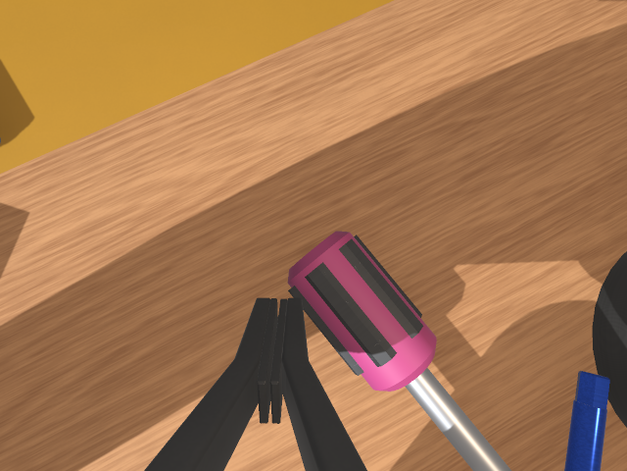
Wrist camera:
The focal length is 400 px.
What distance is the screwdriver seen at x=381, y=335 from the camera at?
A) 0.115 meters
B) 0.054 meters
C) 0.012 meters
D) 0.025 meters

A) 0.115 meters

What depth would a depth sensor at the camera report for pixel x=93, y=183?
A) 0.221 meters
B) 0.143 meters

B) 0.143 meters

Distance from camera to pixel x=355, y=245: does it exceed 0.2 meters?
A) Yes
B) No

B) No

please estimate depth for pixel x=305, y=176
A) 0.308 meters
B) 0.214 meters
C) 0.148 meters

C) 0.148 meters

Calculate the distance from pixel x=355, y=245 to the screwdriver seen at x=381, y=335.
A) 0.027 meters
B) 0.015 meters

A) 0.027 meters

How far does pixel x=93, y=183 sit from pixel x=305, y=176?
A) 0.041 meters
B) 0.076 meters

B) 0.076 meters

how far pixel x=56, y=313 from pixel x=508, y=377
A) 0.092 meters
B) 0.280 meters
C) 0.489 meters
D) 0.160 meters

D) 0.160 meters

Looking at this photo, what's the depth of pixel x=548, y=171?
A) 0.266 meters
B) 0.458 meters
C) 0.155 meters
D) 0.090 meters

C) 0.155 meters

